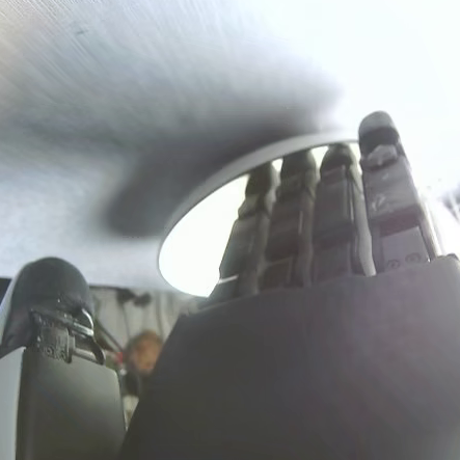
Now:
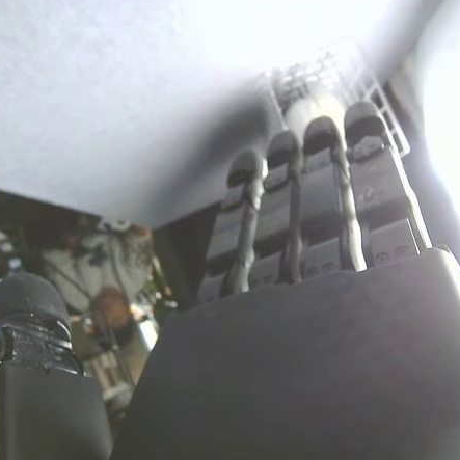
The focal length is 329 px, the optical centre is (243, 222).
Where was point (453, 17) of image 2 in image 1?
out of view
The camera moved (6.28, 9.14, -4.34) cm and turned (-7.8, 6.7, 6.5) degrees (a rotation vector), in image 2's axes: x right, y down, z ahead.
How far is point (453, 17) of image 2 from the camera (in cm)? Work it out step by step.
Same point in image 1: out of view, so can't triangulate
Estimated depth ≈ 42.6 cm
